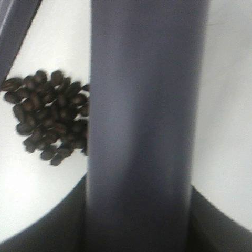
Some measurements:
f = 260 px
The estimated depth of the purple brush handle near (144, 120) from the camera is 7.7 centimeters.
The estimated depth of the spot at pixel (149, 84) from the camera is 7.5 centimeters.
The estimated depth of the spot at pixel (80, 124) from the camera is 16.1 centimeters.
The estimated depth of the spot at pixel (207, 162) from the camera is 17.4 centimeters.
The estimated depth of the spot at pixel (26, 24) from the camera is 14.3 centimeters.
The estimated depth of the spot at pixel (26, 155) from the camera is 16.8 centimeters.
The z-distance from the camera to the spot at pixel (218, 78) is 15.7 centimeters.
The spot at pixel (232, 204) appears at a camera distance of 18.4 centimeters.
